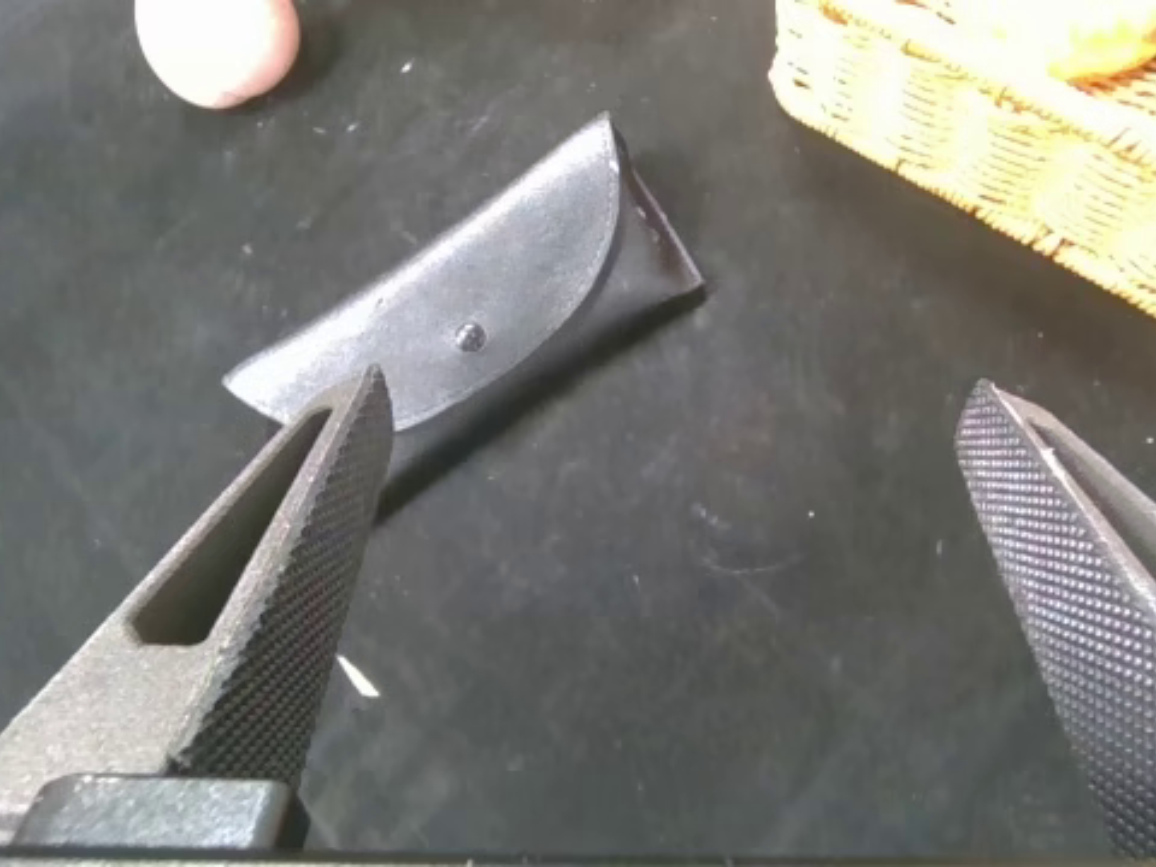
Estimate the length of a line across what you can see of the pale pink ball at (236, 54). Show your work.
Physical size ≈ 6.6 cm
Edge pixels: (145, 54), (295, 54)
Size in pixels = 295 − 145 = 150 px
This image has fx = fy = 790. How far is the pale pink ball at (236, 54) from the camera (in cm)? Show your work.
Depth = focal length × physical size / size in pixels = 790 × 6.6 / 150 = 34.8 cm
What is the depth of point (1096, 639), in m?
0.095
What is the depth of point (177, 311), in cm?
34.3
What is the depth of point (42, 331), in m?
0.358
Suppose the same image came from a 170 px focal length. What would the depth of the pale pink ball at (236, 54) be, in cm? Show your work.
Depth = focal length × physical size / size in pixels = 170 × 6.6 / 150 = 7.5 cm
